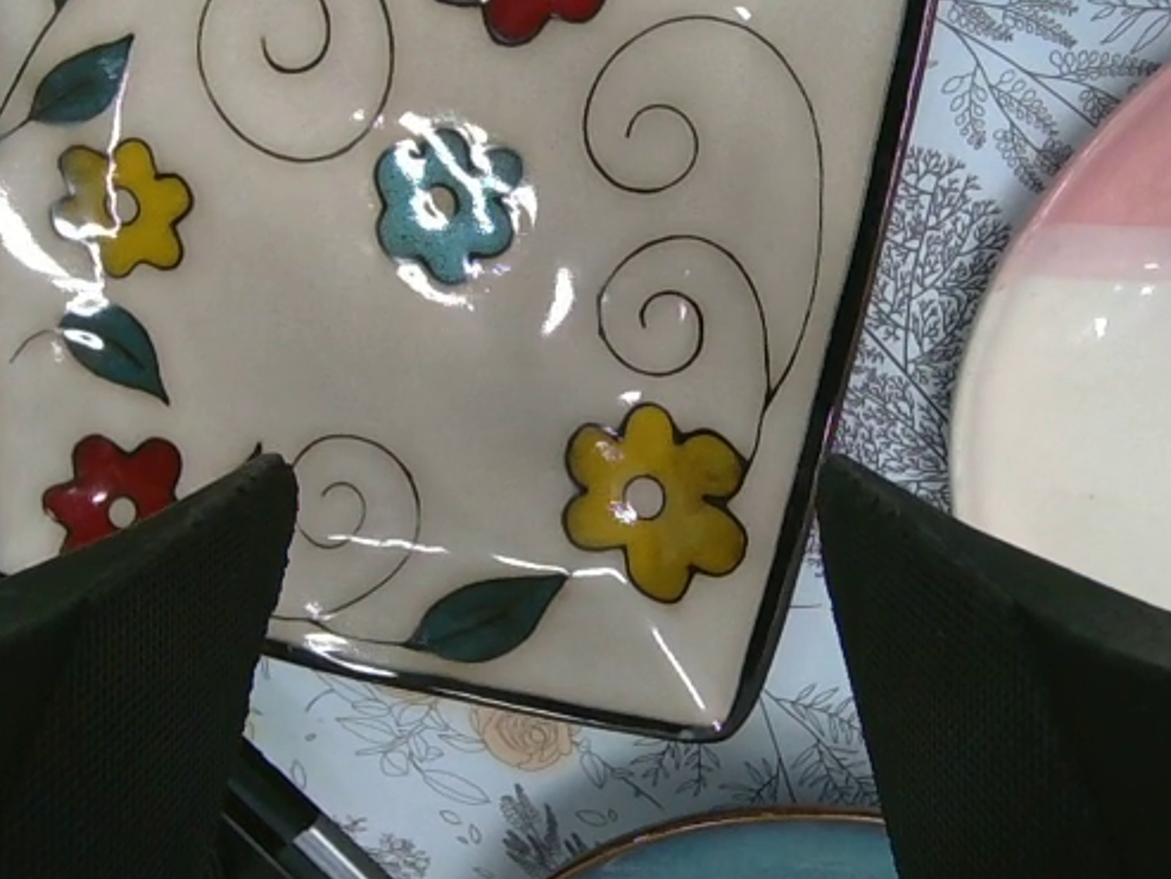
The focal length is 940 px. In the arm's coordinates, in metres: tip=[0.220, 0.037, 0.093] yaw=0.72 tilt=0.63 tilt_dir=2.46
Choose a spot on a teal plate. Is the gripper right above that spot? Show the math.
Teal plate: at (813, 861)
Spot straight below the gripper: (592, 354)
Gap right in the picture ~ 0.060 m
Gap up in the picture ~ -0.131 m
Picture right, in the arm's axes = (cos(yaw), sin(yaw)) = (cos(0.72), sin(0.72)) = (0.752, 0.659)
Picture up, in the arm's axes = (-sin(yaw), cos(yaw)) = (-0.659, 0.752)
Move = gap right * picture right + gap up * picture up = 0.060 * (0.752, 0.659) + (-0.131) * (-0.659, 0.752) = (0.131, -0.059) m
Goal = tip + move = (0.220, 0.037) + (0.131, -0.059) = (0.351, -0.022) m
Distance to move = sqrt(0.131**2 + (-0.059)**2) = 0.144 m
Lined up (within 0.02 m)? 0.144 >= 0.02, so no
